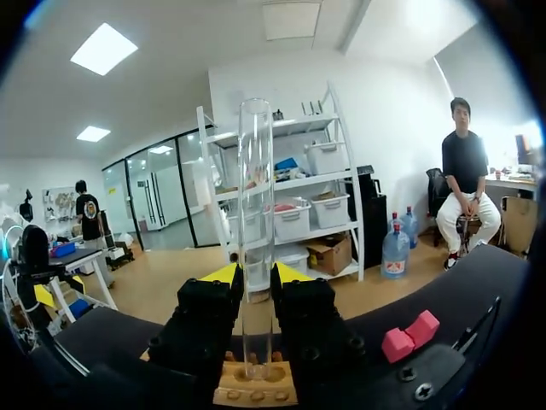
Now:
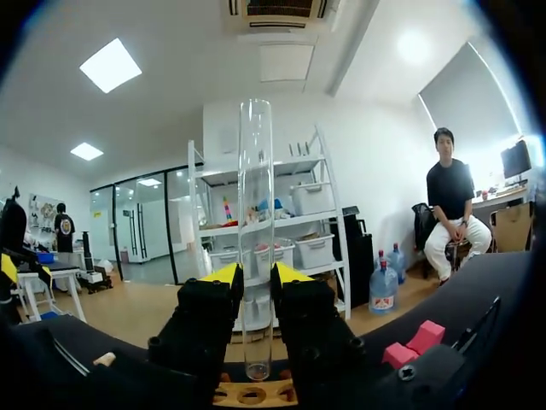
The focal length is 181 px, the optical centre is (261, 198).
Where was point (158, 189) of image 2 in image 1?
[170, 155]
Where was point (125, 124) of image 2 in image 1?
[129, 99]
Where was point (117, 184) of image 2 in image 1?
[128, 158]
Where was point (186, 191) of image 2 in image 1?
[199, 154]
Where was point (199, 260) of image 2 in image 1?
[217, 224]
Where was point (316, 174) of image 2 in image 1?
[330, 133]
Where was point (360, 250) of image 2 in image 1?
[374, 211]
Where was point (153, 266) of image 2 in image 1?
[172, 232]
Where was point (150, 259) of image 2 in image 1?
[169, 224]
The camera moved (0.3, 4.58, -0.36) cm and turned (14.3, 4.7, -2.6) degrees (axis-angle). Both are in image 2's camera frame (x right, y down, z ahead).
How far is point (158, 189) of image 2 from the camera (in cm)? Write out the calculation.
Match in image 1: (170, 155)
Lens distortion: too large to triangulate
Depth by eye ≈ 332.5 cm
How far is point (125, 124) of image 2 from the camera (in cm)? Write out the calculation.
Match in image 1: (129, 99)
Lens distortion: too large to triangulate
Depth by eye ≈ 207.3 cm
